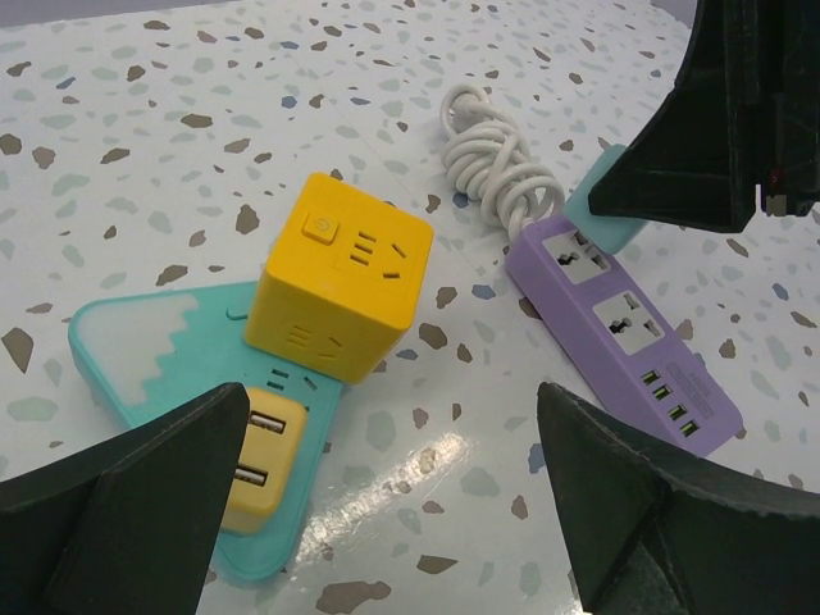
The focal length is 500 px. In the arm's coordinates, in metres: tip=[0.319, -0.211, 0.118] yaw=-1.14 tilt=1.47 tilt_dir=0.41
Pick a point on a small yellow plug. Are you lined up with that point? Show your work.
Small yellow plug: at (274, 429)
Going straight down, the gripper lands at: (361, 495)
Error right in the picture ~ -0.035 m
Error up in the picture ~ 0.000 m
Picture right, in the arm's axes = (cos(yaw), sin(yaw)) = (cos(-1.14), sin(-1.14)) = (0.418, -0.909)
Picture up, in the arm's axes = (-sin(yaw), cos(yaw)) = (0.909, 0.418)
Move = error right * picture right + error up * picture up = -0.035 * (0.418, -0.909) + 0.000 * (0.909, 0.418) = (-0.015, 0.032) m
Target = tip + move = (0.319, -0.211) + (-0.015, 0.032) = (0.304, -0.179) m
Length of the move = sqrt((-0.015)**2 + 0.032**2) = 0.035 m
Lined up (within 0.02 m)? 0.035 >= 0.02, so no
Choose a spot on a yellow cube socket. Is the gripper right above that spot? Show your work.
Yellow cube socket: at (342, 276)
Going straight down, the gripper lands at: (361, 495)
Error right in the picture ~ -0.017 m
Error up in the picture ~ 0.055 m
Picture right, in the arm's axes = (cos(yaw), sin(yaw)) = (cos(-1.14), sin(-1.14)) = (0.418, -0.909)
Picture up, in the arm's axes = (-sin(yaw), cos(yaw)) = (0.909, 0.418)
Move = error right * picture right + error up * picture up = -0.017 * (0.418, -0.909) + 0.055 * (0.909, 0.418) = (0.043, 0.038) m
Target = tip + move = (0.319, -0.211) + (0.043, 0.038) = (0.362, -0.173) m
Length of the move = sqrt(0.043**2 + 0.038**2) = 0.057 m
Lined up (within 0.02 m)? 0.057 >= 0.02, so no
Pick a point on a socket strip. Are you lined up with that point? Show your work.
Socket strip: at (647, 378)
Going straight down, the gripper lands at: (361, 495)
Error right in the picture ~ 0.148 m
Error up in the picture ~ 0.059 m
Picture right, in the arm's axes = (cos(yaw), sin(yaw)) = (cos(-1.14), sin(-1.14)) = (0.418, -0.909)
Picture up, in the arm's axes = (-sin(yaw), cos(yaw)) = (0.909, 0.418)
Move = error right * picture right + error up * picture up = 0.148 * (0.418, -0.909) + 0.059 * (0.909, 0.418) = (0.115, -0.110) m
Target = tip + move = (0.319, -0.211) + (0.115, -0.110) = (0.434, -0.321) m
Length of the move = sqrt(0.115**2 + (-0.110)**2) = 0.159 m
Lined up (within 0.02 m)? 0.159 >= 0.02, so no
